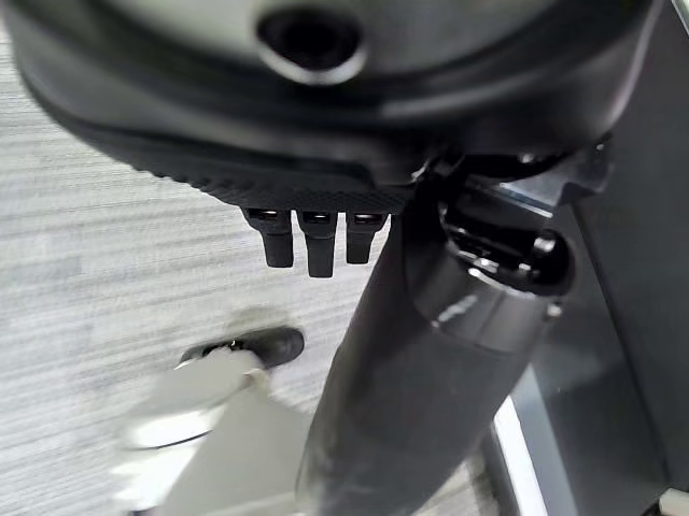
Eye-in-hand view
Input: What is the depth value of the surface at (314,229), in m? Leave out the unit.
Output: 0.141
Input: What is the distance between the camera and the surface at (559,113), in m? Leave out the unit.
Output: 0.050
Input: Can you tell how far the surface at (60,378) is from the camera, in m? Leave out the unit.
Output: 0.497
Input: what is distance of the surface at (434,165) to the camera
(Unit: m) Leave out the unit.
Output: 0.061
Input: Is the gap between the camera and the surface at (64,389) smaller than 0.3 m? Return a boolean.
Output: false
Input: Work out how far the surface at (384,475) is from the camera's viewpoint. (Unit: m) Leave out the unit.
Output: 0.087
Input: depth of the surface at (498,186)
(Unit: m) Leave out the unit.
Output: 0.065
